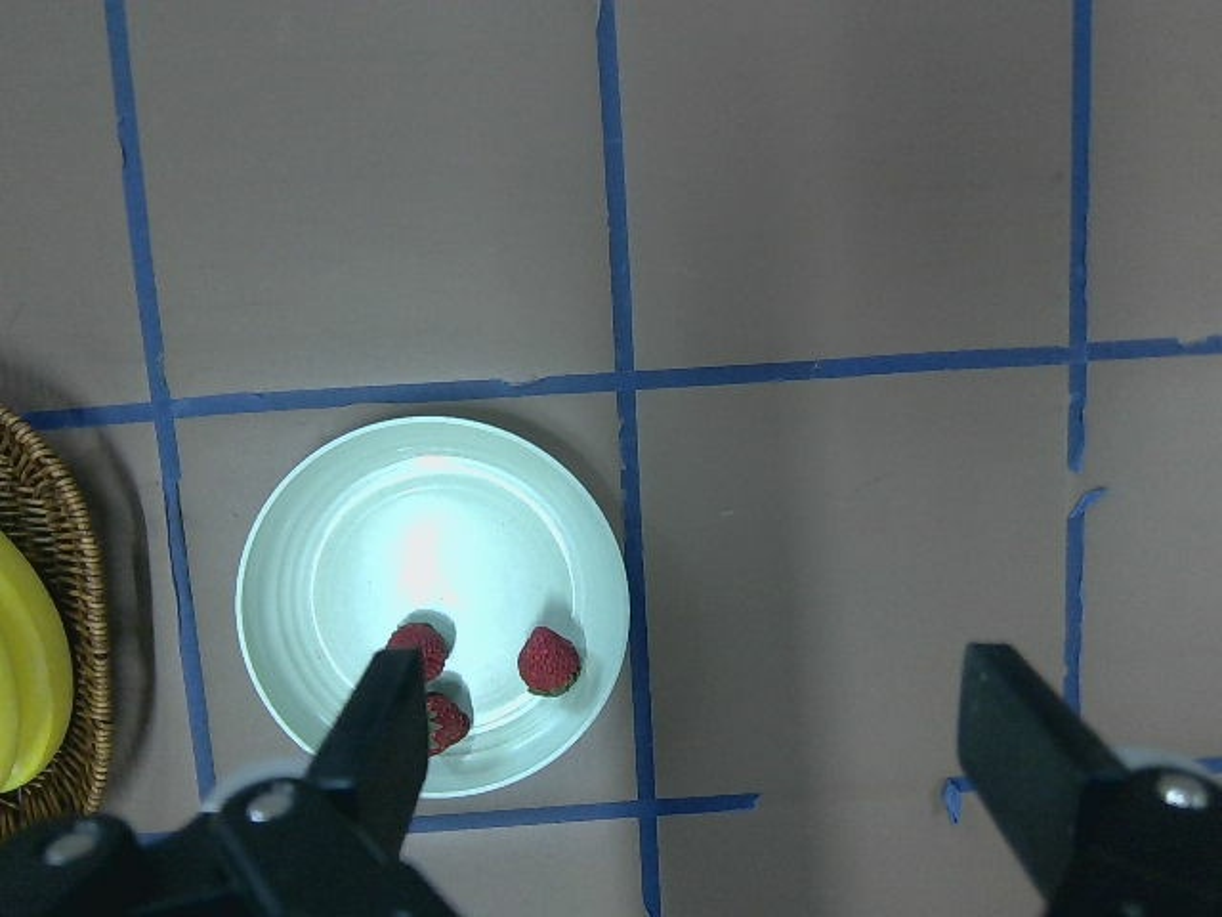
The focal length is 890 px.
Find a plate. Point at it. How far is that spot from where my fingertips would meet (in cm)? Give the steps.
Where the fingertips would meet: at (690, 672), depth ≈ 15.9 cm
Plate: at (440, 535), depth ≈ 46.2 cm
Ahead = object depth - fingertip depth = 46.2 - 15.9 = 30.3 cm
Right of the fingertips ≈ -10.8 cm
Down from the fingertips ≈ 0.3 cm
Straight-line distance = sqrt(ahead^2 + right^2 + down^2) = sqrt(30.3^2 + (-10.8)^2 + 0.3^2) = 32.2 cm
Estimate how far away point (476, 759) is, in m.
0.47
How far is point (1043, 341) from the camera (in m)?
0.47
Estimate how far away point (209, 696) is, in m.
0.48
